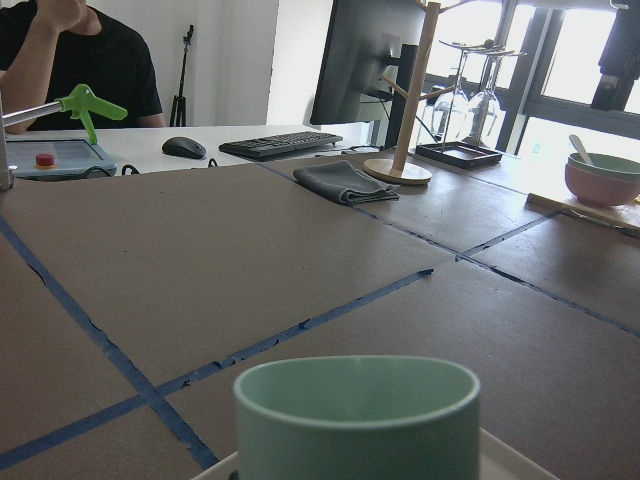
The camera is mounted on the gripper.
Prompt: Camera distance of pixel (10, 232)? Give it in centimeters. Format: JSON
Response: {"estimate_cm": 44.0}

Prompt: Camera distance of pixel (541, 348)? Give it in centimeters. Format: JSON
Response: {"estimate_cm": 39.5}

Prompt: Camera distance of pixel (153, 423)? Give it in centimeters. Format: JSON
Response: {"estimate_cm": 26.2}

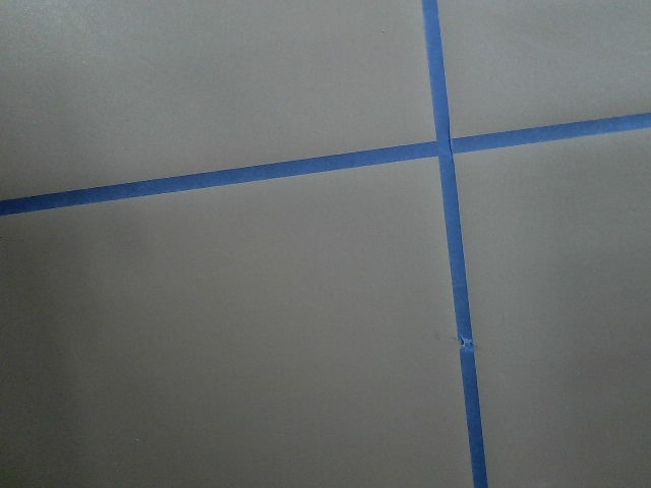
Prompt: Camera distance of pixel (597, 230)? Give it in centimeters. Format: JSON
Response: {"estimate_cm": 31.7}

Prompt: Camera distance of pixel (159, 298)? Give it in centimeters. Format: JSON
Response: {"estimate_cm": 32.4}

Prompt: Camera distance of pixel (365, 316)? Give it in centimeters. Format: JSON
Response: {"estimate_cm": 32.4}

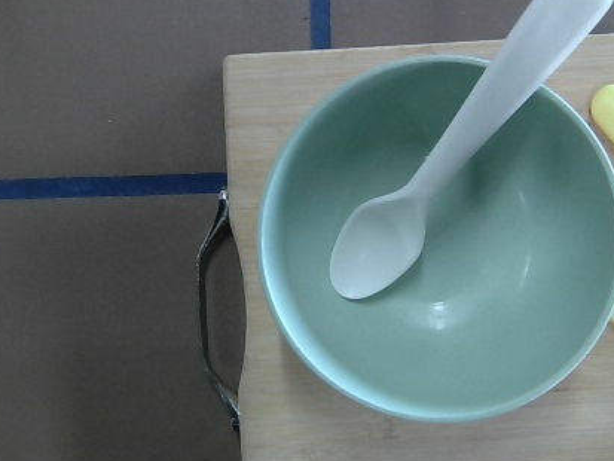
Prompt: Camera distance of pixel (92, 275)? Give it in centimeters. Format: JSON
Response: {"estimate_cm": 34.7}

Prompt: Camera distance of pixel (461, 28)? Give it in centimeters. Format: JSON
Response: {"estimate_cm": 33.6}

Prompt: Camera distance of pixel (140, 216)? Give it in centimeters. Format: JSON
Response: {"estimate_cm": 34.6}

